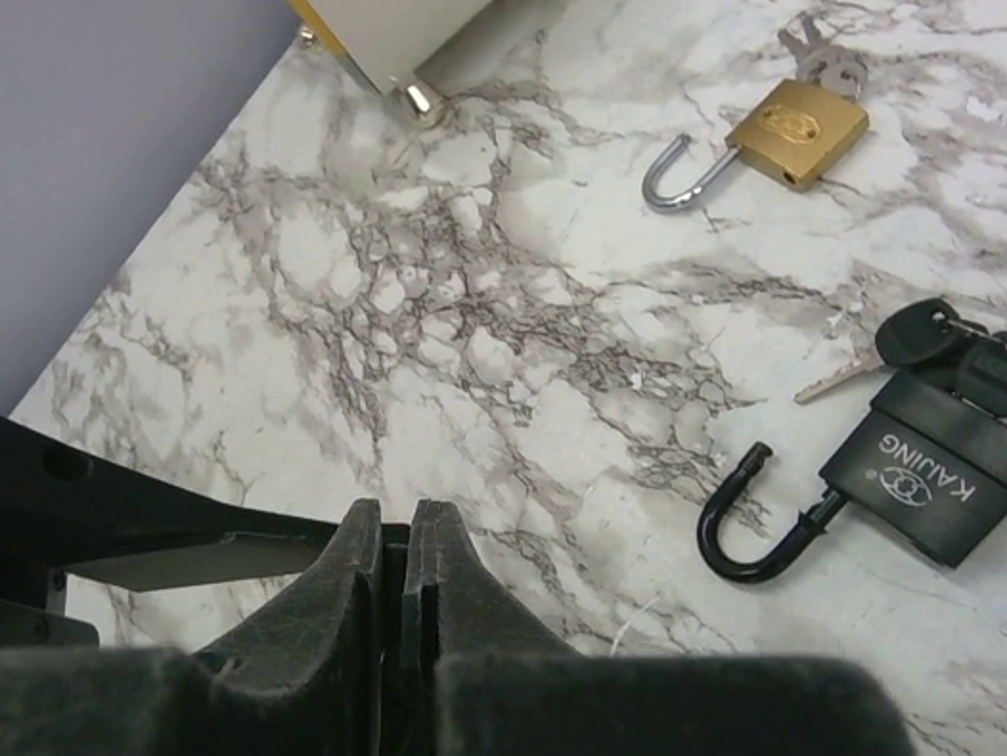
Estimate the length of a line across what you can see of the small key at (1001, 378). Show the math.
Actual span ≈ 2.9 cm
Endpoints: (1001, 332), (1001, 416)
Apparent span = 416 - 332 = 84 px
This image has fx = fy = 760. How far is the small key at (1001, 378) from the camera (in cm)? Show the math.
Distance from the camera = focal length · actual span / apparent span = 760 · 2.9 / 84 = 26.2 cm
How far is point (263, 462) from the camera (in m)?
0.466
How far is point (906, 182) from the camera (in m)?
0.318
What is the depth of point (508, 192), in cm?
43.8
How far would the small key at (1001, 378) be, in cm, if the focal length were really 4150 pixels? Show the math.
Distance from the camera = focal length · actual span / apparent span = 4150 · 2.9 / 84 = 143.3 cm
